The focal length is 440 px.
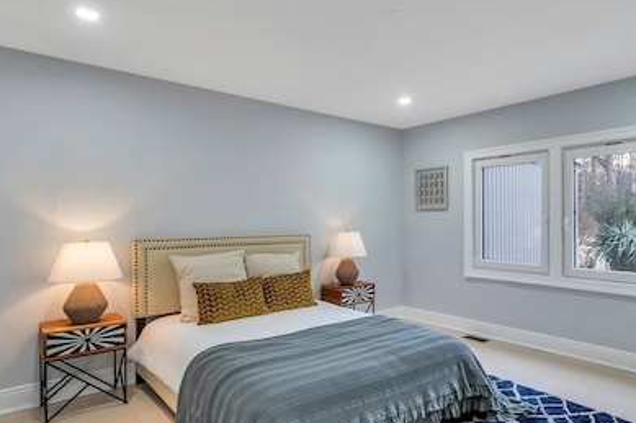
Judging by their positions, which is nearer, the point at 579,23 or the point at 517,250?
the point at 579,23

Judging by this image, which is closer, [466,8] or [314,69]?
[466,8]

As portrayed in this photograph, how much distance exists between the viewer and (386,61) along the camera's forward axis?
10.7ft

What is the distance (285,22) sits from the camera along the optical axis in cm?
271

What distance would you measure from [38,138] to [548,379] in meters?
4.21

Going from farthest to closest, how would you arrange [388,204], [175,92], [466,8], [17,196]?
1. [388,204]
2. [175,92]
3. [17,196]
4. [466,8]

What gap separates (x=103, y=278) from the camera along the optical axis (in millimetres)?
3225

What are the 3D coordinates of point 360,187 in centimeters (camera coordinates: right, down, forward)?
(54, -29, 519)

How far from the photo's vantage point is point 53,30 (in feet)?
9.86

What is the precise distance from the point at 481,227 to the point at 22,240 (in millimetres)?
4064

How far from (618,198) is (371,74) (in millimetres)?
2378

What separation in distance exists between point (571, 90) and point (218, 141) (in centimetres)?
327

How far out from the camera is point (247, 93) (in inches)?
168

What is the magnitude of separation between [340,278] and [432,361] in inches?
87.4

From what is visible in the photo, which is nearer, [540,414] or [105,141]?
[540,414]

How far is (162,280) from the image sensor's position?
3.81 m

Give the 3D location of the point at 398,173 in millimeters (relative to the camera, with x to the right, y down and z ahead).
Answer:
(1064, -481, 5564)

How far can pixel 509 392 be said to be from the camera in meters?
3.04

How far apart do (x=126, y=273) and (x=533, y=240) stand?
3.69m

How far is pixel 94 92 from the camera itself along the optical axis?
12.0 ft

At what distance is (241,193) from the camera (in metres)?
4.35

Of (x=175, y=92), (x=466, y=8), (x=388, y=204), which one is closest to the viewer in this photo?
(x=466, y=8)

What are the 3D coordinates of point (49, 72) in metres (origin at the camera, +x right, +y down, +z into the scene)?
(-1.88, -1.00, 3.50)
